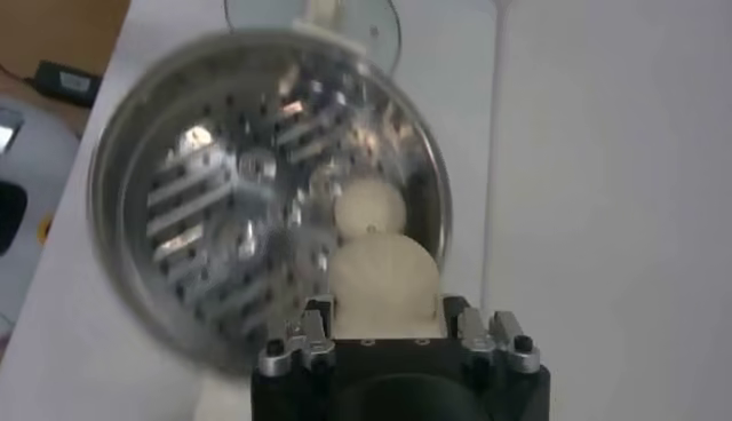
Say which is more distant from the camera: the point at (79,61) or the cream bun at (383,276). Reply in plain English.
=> Of the two, the point at (79,61) and the cream bun at (383,276), the farther is the point at (79,61).
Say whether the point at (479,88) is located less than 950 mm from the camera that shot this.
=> Yes.
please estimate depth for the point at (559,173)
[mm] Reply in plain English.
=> The point at (559,173) sits 544 mm from the camera.
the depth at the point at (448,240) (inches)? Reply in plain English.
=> The depth of the point at (448,240) is 13.9 in.
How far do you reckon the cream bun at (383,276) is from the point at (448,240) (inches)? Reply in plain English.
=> In the real scene, the cream bun at (383,276) and the point at (448,240) are separated by 5.6 in, point to point.
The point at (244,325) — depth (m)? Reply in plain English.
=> Along the camera's viewing axis, the point at (244,325) is 0.343 m out.
